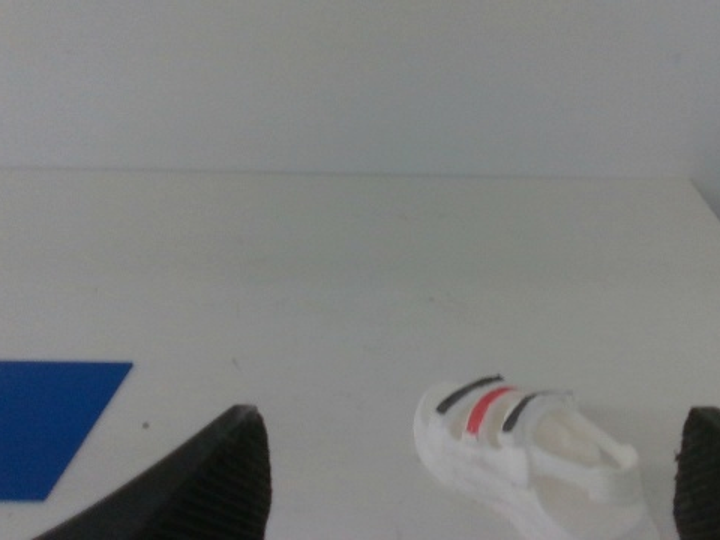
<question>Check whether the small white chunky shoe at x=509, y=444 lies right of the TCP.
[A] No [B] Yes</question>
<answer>B</answer>
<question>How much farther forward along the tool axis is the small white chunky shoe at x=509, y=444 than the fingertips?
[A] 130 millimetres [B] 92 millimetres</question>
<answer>A</answer>
